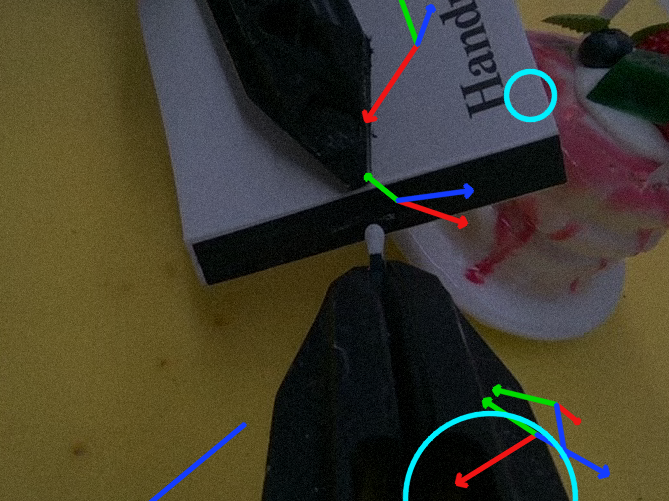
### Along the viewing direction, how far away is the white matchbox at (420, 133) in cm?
10.6 cm

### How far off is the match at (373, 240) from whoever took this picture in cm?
11.0 cm

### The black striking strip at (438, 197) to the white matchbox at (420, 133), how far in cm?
1.4 cm

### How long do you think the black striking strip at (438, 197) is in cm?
8.0 cm

